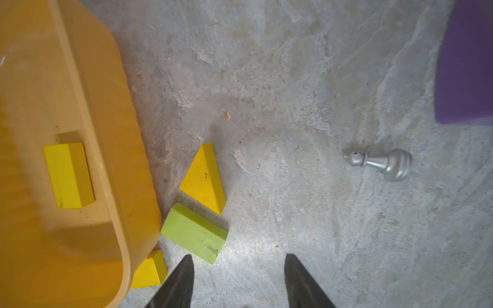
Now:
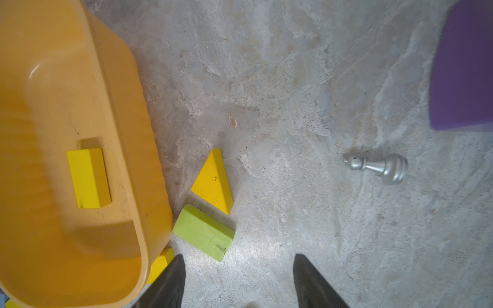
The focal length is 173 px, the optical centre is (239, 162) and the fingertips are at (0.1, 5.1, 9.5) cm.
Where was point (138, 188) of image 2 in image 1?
[119, 186]
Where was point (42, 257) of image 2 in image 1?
[19, 261]
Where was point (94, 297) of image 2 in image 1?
[74, 304]
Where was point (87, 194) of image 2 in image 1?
[67, 192]
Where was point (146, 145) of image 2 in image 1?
[130, 139]
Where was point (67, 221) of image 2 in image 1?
[47, 221]
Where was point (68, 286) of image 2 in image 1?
[47, 291]
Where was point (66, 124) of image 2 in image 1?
[43, 116]
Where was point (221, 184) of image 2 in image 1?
[212, 181]
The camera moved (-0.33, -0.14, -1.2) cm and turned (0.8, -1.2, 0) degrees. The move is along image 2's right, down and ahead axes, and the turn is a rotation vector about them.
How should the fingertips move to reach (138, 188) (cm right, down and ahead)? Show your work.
In image 1: (119, 186)
Lens distortion: small
Without the rotation = (119, 186) rotated by (-0.8, 1.2, 0) degrees = (124, 188)
Shift in x = 124 - 138 = -14 px
Pixels from centre = 124 - 239 = -115 px
Depth = (focal length * move right - pixels from centre * move ahead) / shift = (173 * (-0.33) - (-115) * (-1.2)) / (-14) = (-57.09 - 138) / (-14) = -195.09 / (-14) = 13.9 cm
Right of the camera ≈ -8.1 cm
Down from the camera ≈ 1.9 cm
Offset = (right, down, depth) - fingertips = (-8.1, 1.9, 13.9) - (0.1, 5.1, 9.5) = (-8.2, -3.2, 4.4) cm
If I closed now, would that point be between the fingertips? no
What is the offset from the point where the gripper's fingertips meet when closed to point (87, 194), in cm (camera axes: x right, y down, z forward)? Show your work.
In image 1: (67, 192)
Lens distortion: small
Without the rotation = (67, 192) rotated by (-0.8, 1.2, 0) degrees = (74, 194)
Shift in x = 74 - 87 = -13 px
Pixels from centre = 74 - 239 = -165 px
Depth = (focal length * move right - pixels from centre * move ahead) / shift = (173 * (-0.33) - (-165) * (-1.2)) / (-13) = (-57.09 - 198) / (-13) = -255.09 / (-13) = 19.6 cm
Right of the camera ≈ -17.2 cm
Down from the camera ≈ 3.3 cm
Offset = (right, down, depth) - fingertips = (-17.2, 3.3, 19.6) - (0.1, 5.1, 9.5) = (-17.3, -1.8, 10.1) cm
If I closed now, would that point be between the fingertips? no
